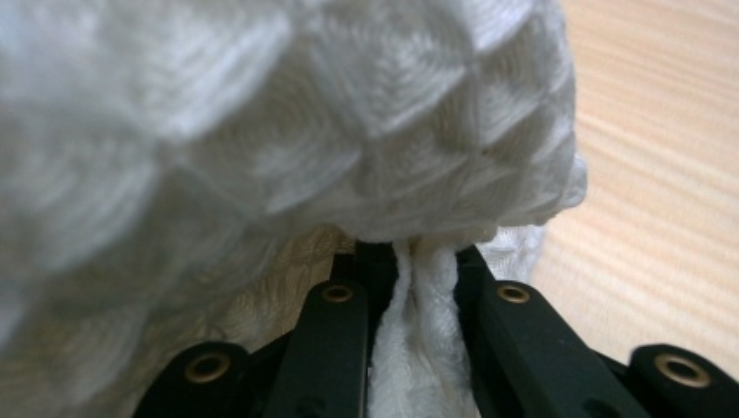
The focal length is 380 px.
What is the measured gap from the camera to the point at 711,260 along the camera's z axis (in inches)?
5.67

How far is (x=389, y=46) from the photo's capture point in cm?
5.0

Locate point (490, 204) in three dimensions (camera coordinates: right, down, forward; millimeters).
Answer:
(23, -1, 72)

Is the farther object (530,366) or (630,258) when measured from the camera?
(630,258)

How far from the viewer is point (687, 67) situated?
19.1 cm

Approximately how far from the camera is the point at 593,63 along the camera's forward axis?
0.195 meters

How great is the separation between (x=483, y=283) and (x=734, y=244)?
0.139 meters

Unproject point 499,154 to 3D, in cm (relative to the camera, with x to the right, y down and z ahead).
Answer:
(2.2, -0.9, 6.2)

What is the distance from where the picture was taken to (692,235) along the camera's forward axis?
14.9 centimetres

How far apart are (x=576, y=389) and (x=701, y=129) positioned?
0.611ft

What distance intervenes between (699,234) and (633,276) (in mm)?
35

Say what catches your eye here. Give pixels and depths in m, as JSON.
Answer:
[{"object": "white waffle-weave cloth", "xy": [264, 122], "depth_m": 0.048}]

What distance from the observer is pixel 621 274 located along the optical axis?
0.471 ft

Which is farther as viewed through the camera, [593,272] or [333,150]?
[593,272]

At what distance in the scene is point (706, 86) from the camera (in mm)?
185

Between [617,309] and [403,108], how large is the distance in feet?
0.431

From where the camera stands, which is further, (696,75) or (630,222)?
(696,75)

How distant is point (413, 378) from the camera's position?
0.074 meters
